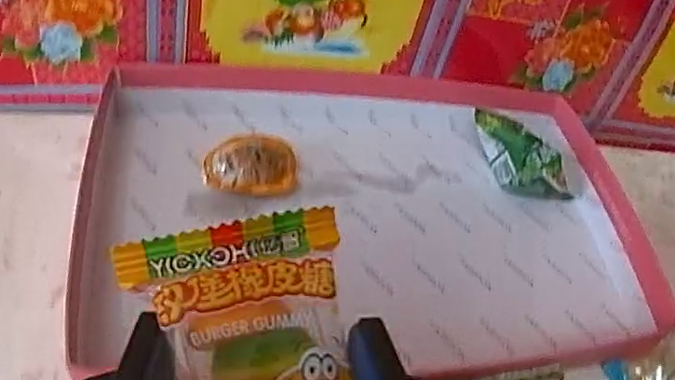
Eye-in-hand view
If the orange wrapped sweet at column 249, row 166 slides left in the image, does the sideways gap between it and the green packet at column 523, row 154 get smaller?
no
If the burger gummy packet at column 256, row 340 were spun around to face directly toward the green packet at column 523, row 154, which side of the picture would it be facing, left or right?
right
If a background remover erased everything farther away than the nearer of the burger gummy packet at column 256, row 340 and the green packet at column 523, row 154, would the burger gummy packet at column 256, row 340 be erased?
no
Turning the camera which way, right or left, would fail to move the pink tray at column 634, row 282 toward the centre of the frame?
left
